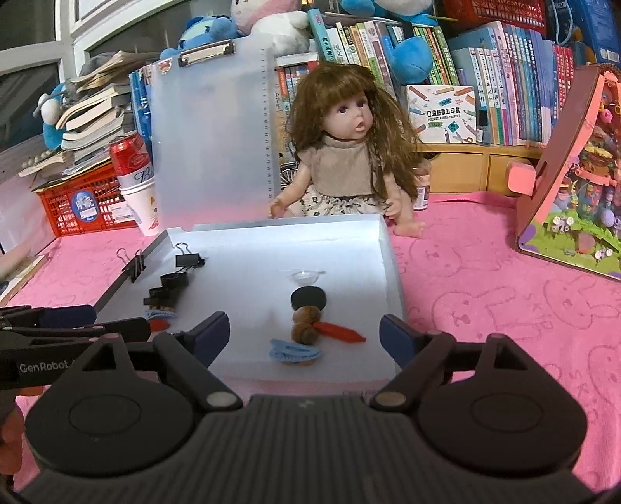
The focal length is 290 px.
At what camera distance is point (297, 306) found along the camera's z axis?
25.8 cm

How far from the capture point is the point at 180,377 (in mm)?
63

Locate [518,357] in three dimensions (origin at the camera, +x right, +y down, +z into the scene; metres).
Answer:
(0.063, 0.033, 0.065)

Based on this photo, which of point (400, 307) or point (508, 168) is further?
point (508, 168)

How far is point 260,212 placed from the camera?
41.3 cm

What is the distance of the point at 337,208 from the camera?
0.408m

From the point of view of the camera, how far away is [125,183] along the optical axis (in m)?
0.394

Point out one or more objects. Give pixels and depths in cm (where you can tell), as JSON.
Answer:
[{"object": "doll", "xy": [349, 155], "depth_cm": 35.9}, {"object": "brown nut", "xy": [305, 332], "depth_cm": 21.6}, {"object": "small clear dish", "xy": [307, 276]}, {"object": "black disc", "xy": [309, 299], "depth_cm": 26.2}]

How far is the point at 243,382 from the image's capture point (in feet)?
0.616

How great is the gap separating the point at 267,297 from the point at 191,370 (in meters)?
0.214

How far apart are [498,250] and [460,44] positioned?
1.236ft

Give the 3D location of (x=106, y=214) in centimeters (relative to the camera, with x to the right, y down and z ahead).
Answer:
(-43.1, -7.0, 50.9)

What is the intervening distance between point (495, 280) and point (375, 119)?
0.792ft

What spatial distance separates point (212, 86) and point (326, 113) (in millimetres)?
204

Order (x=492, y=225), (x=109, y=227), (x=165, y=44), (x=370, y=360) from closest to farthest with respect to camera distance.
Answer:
(x=370, y=360) < (x=492, y=225) < (x=109, y=227) < (x=165, y=44)

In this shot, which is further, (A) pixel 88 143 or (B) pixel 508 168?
(A) pixel 88 143

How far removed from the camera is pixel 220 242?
1.218ft

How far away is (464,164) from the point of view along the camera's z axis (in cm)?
40.3
